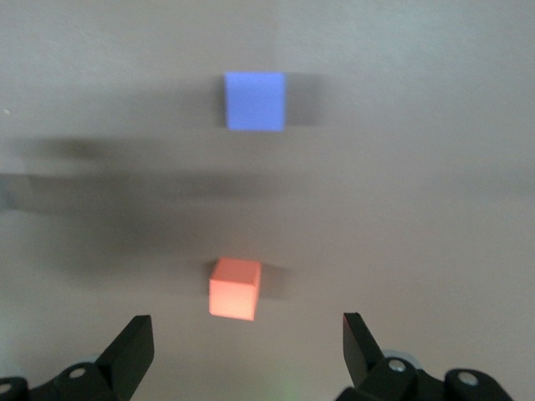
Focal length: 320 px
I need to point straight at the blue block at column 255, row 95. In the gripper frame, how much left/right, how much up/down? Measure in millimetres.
2 millimetres to the left / 150 millimetres up
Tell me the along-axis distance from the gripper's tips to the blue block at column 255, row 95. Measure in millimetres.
197 millimetres
